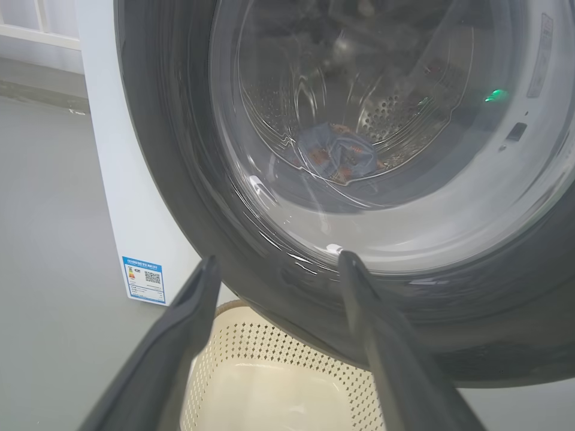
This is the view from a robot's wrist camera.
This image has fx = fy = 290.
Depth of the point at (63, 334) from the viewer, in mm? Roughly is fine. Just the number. 473
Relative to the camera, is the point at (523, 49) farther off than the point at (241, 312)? no
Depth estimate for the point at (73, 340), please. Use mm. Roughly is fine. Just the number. 470
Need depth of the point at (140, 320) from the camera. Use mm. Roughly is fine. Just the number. 522
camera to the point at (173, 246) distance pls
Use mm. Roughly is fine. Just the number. 432
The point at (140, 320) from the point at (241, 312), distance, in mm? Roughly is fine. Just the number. 221
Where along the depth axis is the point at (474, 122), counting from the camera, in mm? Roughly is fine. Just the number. 322
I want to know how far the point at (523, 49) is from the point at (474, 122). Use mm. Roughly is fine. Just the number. 81
